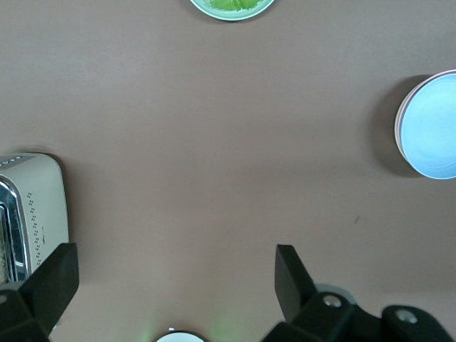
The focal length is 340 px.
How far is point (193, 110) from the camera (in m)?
0.66
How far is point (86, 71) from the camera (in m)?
0.65
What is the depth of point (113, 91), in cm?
65.7
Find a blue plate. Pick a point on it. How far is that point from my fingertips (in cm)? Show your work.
Where the fingertips would meet: at (176, 265), depth ≈ 16.4 cm
Blue plate: at (438, 125), depth ≈ 65.4 cm
Forward = object depth − fingertip depth = 65.4 − 16.4 = 49.0 cm
Right of the fingertips ≈ 48.4 cm
Down from the fingertips ≈ -8.6 cm
Distance = √(forward² + right² + down²) = √(49.0² + 48.4² + (-8.6)²) = 69.4 cm
